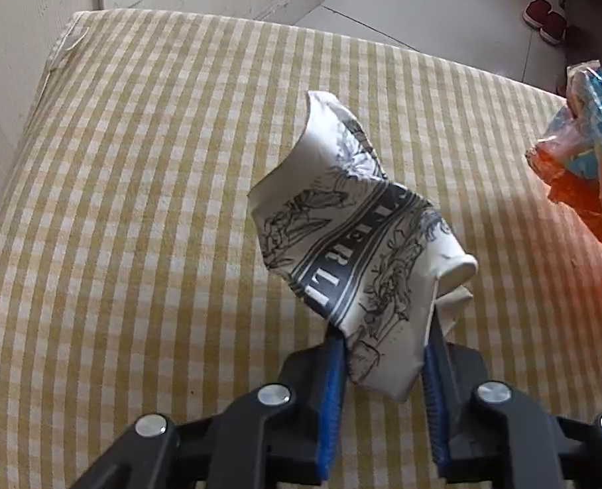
Q: what depth is the point at (102, 352) at
[cm] Roughly is fine. Spell it out.
A: thirteen centimetres
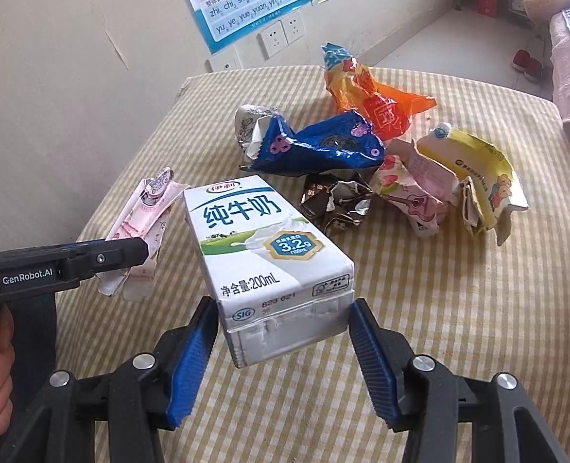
Q: what depth is the point at (141, 82) at
[cm] Roughly is fine. Spell it out.
A: fifty-four centimetres
